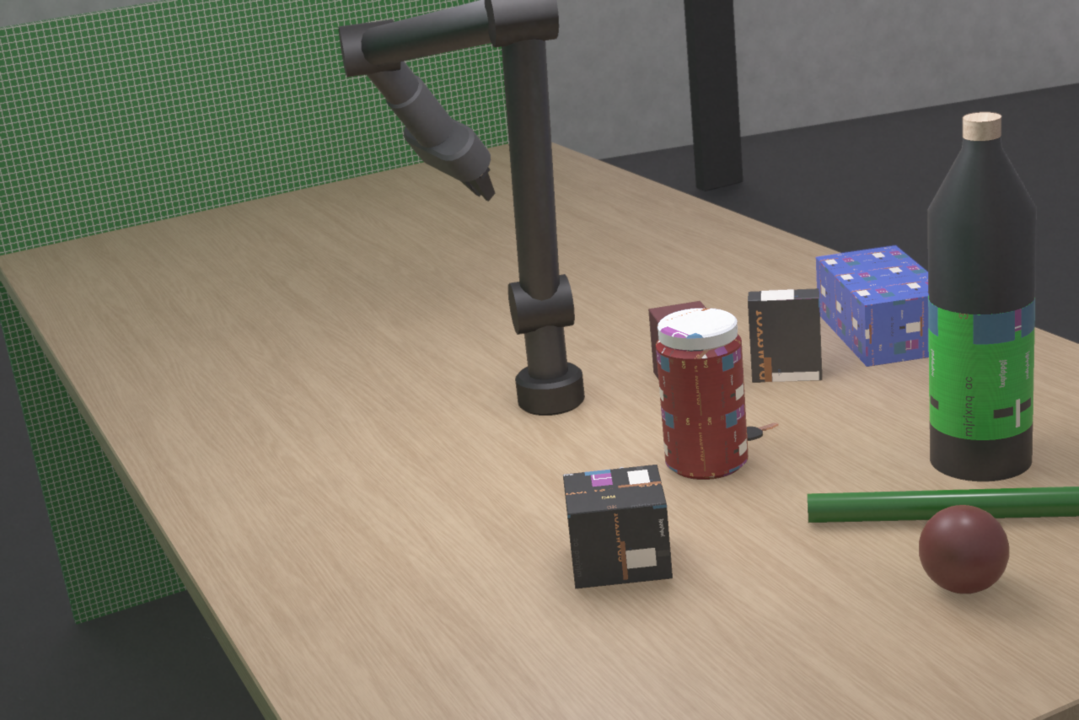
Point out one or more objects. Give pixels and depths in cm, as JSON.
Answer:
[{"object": "bottle", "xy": [981, 312], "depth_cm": 128.7}, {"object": "box", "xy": [785, 335], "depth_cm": 156.8}]

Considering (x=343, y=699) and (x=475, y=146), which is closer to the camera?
(x=343, y=699)

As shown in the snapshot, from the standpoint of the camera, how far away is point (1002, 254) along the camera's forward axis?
49.87 inches

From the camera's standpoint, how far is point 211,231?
7.632 ft

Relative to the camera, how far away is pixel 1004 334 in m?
1.293

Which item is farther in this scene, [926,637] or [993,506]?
[993,506]

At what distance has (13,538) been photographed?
2.866m

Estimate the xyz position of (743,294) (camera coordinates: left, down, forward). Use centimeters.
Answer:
(-24.1, -7.7, 183.8)

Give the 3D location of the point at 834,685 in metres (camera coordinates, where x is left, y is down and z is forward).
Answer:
(-0.206, 0.228, 1.088)

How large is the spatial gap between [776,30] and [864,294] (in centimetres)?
351.2

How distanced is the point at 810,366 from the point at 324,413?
0.508 meters

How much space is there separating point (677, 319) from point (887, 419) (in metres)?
0.245

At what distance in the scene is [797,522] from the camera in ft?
4.303

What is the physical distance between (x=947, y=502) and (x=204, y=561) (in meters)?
0.635

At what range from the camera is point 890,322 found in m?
1.586

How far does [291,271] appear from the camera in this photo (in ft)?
6.892

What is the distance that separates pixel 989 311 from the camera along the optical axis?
1.285 meters

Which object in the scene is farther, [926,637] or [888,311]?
[888,311]
